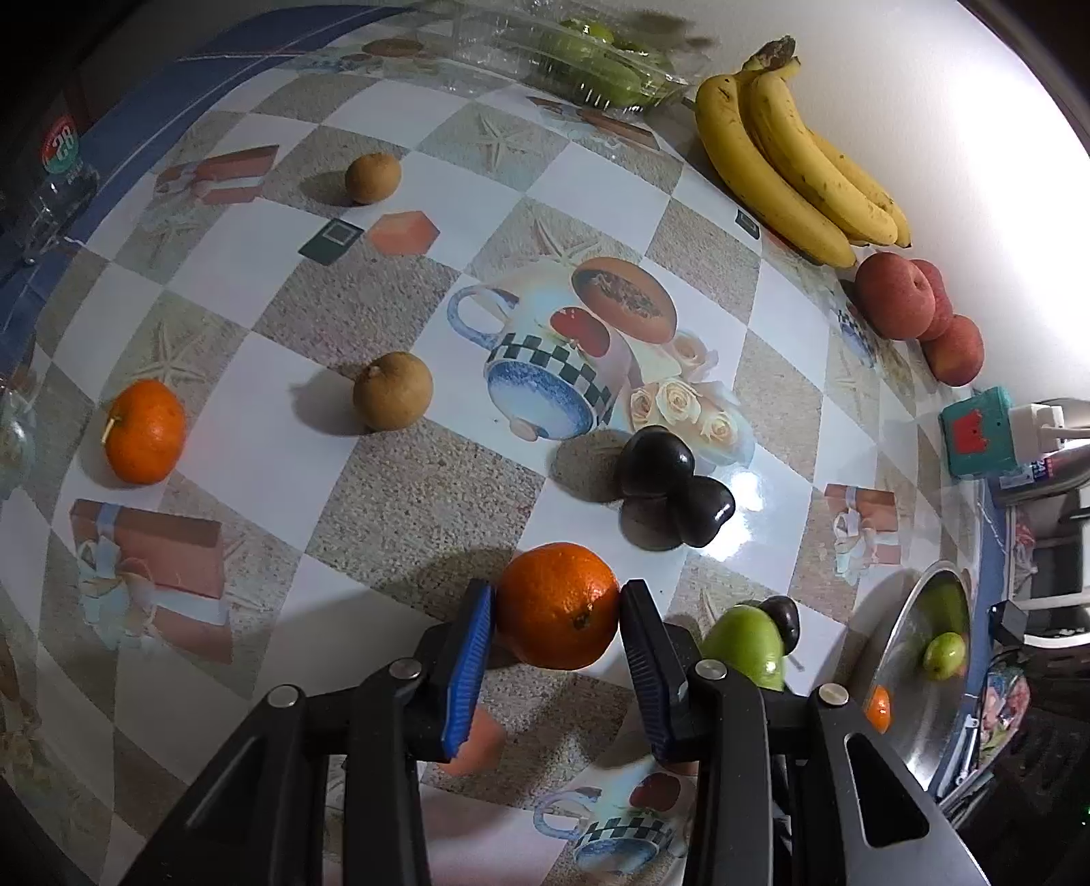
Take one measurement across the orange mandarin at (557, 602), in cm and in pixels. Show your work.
Real size: about 3.8 cm
Endpoints: (557, 542), (557, 670)
Size in pixels = 670 - 542 = 128 px
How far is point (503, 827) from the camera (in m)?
0.12
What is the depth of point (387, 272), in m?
0.15
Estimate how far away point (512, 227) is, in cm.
16.6
